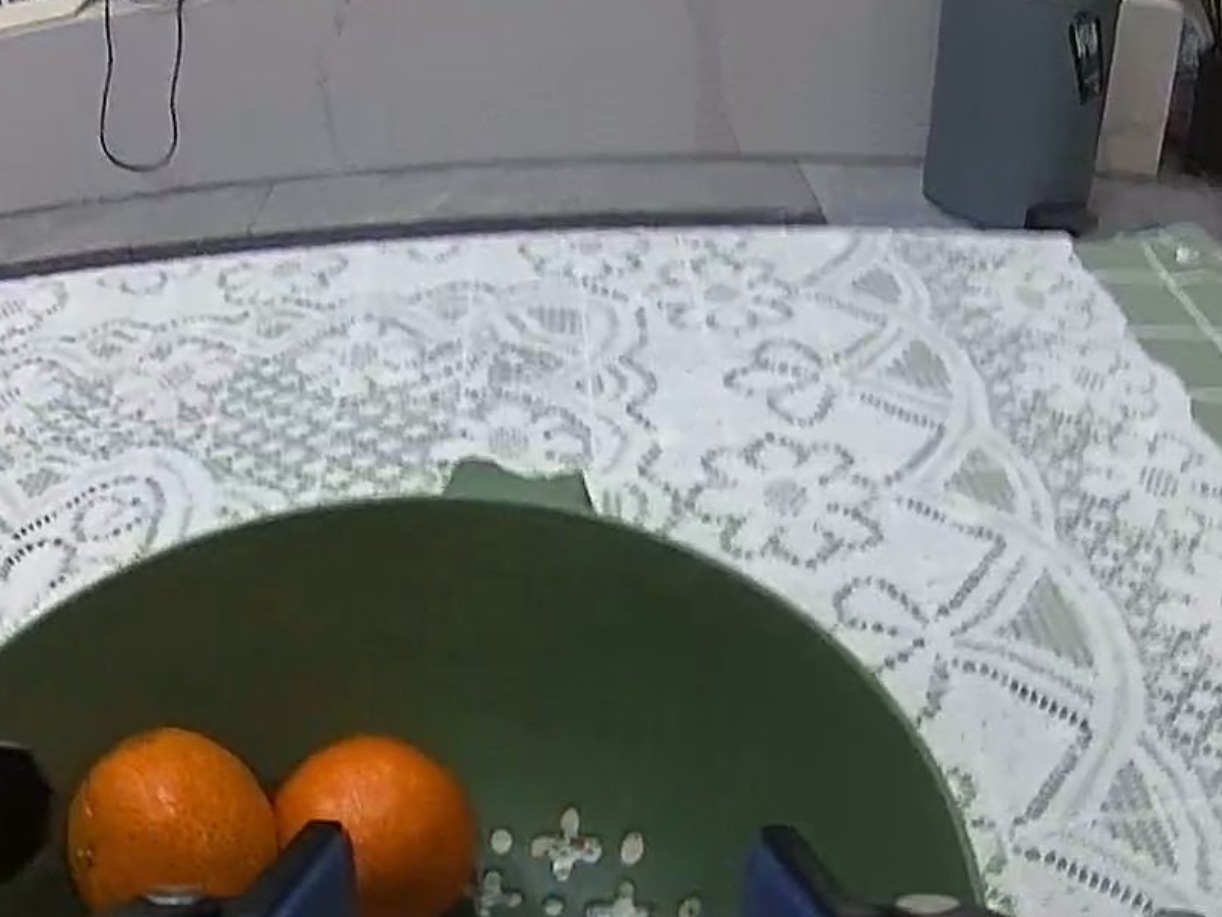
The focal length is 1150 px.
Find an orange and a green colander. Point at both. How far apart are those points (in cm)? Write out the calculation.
Orange: pixel (405, 814), depth ≈ 22.7 cm
Green colander: pixel (626, 704), depth ≈ 24.4 cm
Gap in the image plane ≈ 5.0 cm
Depth gap = 24.4 − 22.7 = 1.7 cm
Total distance = √(gap in the image plane² + depth gap²) = √(5.0² + 1.7²) = 5.3 cm
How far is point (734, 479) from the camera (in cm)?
37.4
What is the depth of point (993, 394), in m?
0.408
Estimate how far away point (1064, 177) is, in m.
1.387
